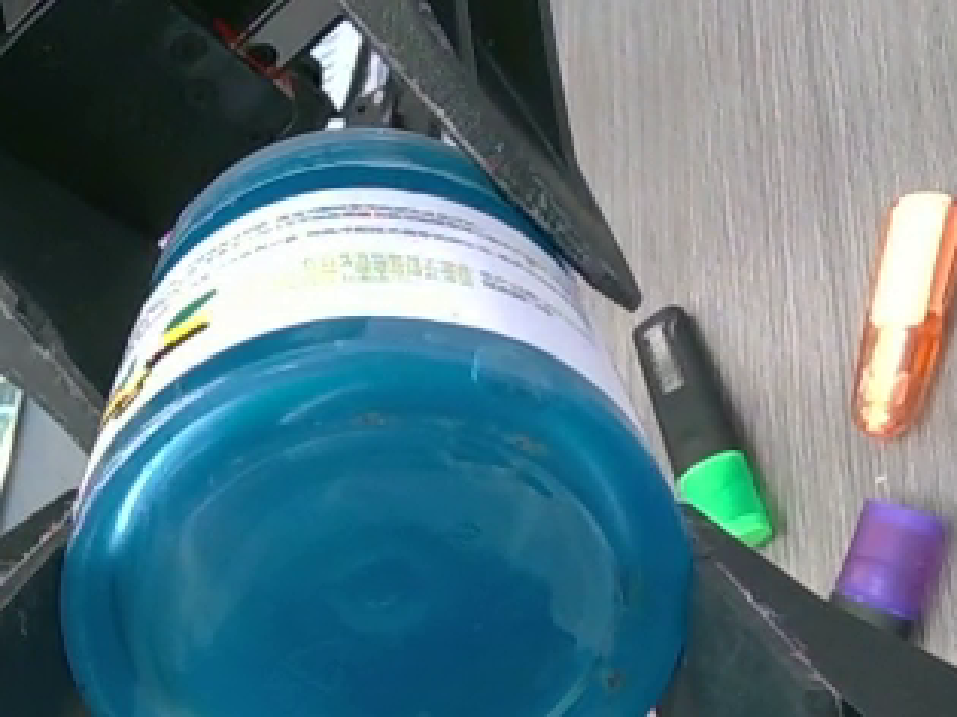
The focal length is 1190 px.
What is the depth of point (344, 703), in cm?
11.7
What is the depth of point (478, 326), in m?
0.115
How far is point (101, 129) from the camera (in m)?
0.207
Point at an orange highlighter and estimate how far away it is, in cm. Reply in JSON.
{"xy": [925, 238], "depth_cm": 39.7}
